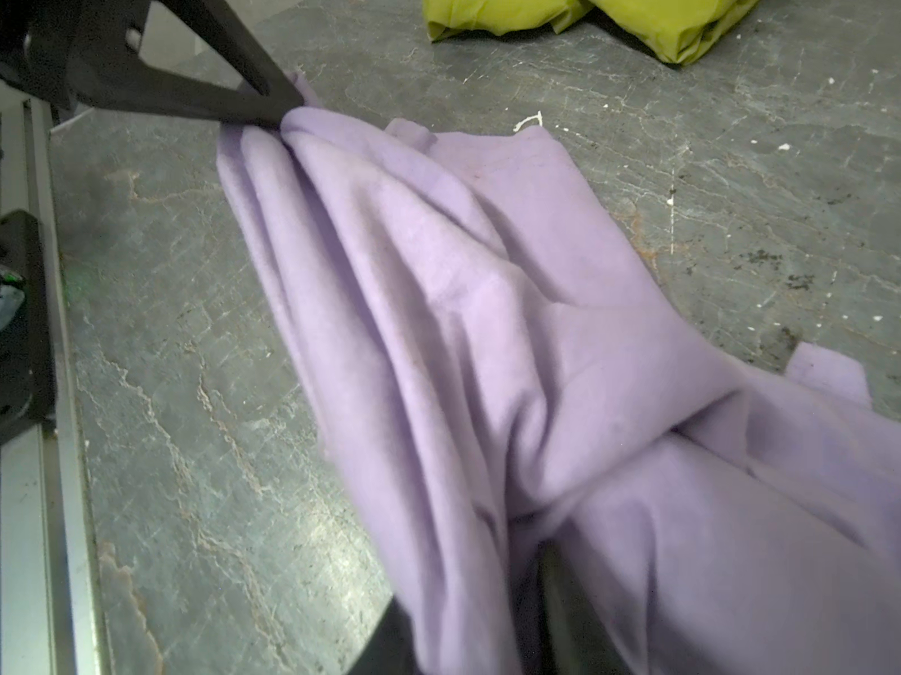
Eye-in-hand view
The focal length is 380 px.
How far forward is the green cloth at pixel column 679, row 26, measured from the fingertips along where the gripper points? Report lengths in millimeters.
244
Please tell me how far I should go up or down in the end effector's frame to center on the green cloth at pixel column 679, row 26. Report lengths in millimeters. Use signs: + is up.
+146
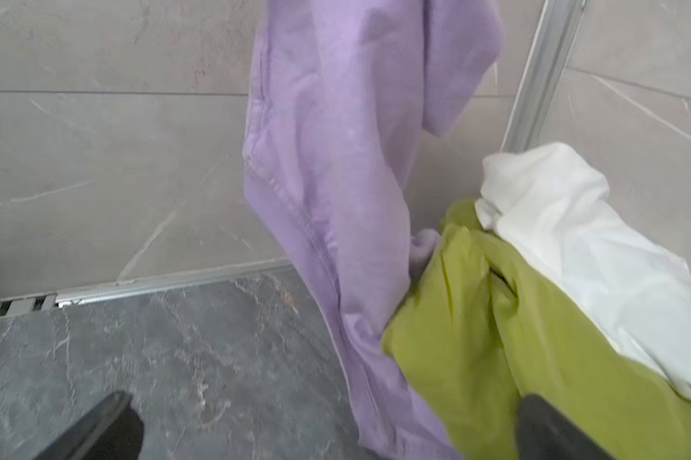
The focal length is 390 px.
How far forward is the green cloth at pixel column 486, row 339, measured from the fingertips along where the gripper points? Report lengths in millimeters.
133
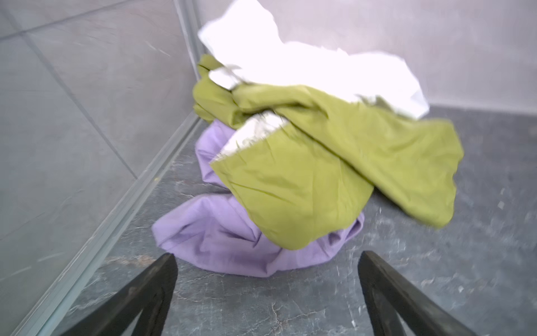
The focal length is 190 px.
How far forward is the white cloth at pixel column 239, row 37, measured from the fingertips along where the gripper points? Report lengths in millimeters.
207
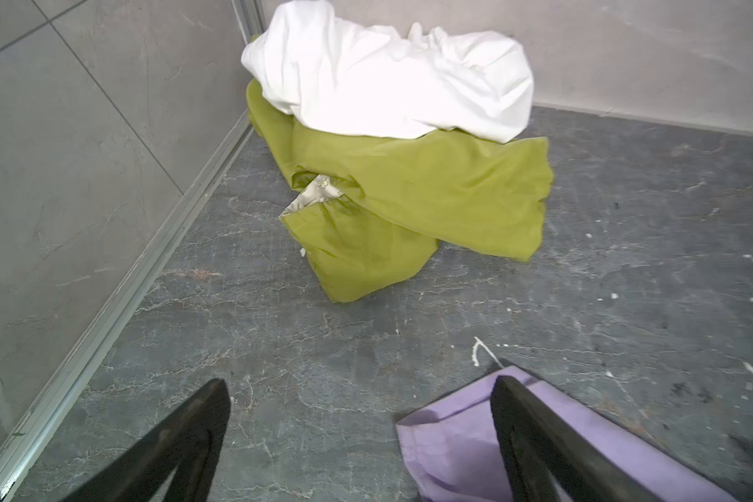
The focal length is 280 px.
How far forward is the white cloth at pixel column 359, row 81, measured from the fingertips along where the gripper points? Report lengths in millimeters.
290
